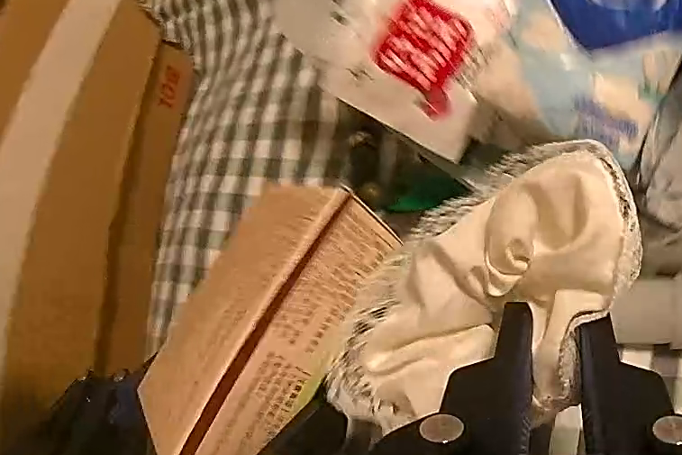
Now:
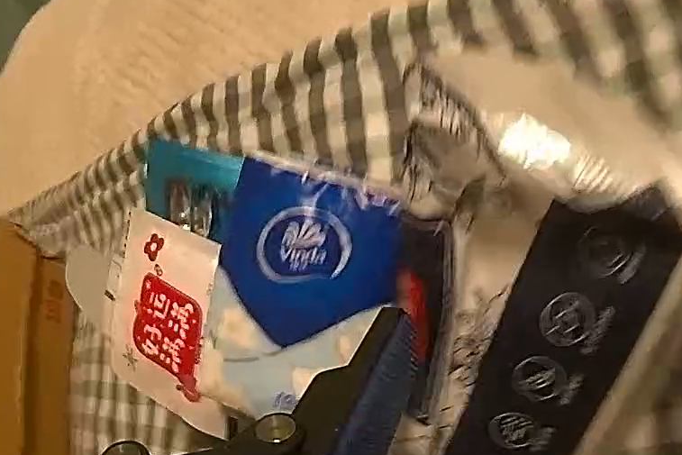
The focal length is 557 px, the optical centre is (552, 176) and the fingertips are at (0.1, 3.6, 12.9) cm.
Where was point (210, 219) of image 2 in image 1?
out of view
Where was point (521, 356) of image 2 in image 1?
out of view
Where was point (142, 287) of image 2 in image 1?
[399, 4]
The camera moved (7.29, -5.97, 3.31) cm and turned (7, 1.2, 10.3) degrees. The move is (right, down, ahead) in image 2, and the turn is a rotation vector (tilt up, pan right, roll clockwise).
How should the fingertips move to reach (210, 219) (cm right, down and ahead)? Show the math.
Match in image 1: out of view, so can't triangulate
Depth ≈ 14.3 cm
Right of the camera ≈ -10.2 cm
Down from the camera ≈ 1.3 cm
Offset = (right, down, depth) - fingertips = (-10.2, 1.3, 14.3) - (0.1, 3.6, 12.9) = (-10.3, -2.3, 1.4) cm
Between the fingers? no
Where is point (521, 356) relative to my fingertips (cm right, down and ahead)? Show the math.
Match in image 1: out of view, so can't triangulate
Depth ≈ 11.2 cm
Right of the camera ≈ -0.6 cm
Down from the camera ≈ 3.8 cm
Offset = (right, down, depth) - fingertips = (-0.6, 3.8, 11.2) - (0.1, 3.6, 12.9) = (-0.7, 0.2, -1.7) cm
Between the fingers? yes
